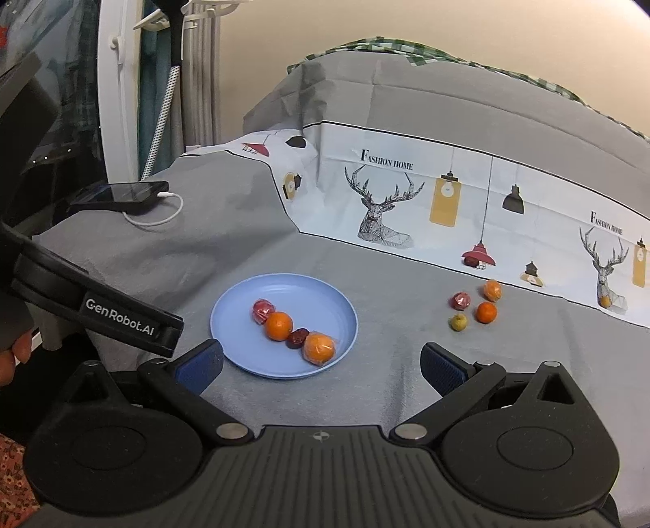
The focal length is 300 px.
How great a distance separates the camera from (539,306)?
0.492 meters

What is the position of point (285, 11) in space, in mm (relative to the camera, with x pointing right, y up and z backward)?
(-131, 887, -744)

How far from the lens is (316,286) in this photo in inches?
18.76

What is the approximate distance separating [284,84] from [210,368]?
2.852ft

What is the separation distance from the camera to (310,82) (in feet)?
2.356

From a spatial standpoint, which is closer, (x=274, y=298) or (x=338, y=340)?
(x=338, y=340)

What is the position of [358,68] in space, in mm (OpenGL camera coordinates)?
(89, 525, -654)

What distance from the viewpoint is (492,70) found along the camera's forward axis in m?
0.599

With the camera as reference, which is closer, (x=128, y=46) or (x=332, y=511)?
(x=332, y=511)

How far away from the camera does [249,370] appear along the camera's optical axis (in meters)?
0.332

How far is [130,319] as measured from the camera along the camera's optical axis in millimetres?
118

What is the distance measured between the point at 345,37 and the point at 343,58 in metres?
0.192

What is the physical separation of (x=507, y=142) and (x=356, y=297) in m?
0.535

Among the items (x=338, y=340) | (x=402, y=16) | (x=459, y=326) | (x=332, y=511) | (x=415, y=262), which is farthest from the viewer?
(x=402, y=16)

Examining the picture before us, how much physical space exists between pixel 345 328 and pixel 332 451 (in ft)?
1.205

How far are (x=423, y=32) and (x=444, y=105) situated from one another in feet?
1.029

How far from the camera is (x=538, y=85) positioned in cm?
58.1

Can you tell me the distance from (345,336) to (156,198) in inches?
12.50

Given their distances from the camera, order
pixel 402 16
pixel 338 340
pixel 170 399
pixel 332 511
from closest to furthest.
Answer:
pixel 332 511, pixel 170 399, pixel 338 340, pixel 402 16

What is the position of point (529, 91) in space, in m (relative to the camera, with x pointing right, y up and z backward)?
(0.523, 0.456, -0.536)

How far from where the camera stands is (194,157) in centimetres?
54.9

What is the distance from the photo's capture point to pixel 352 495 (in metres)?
0.040

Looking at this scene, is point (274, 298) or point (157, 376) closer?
point (157, 376)
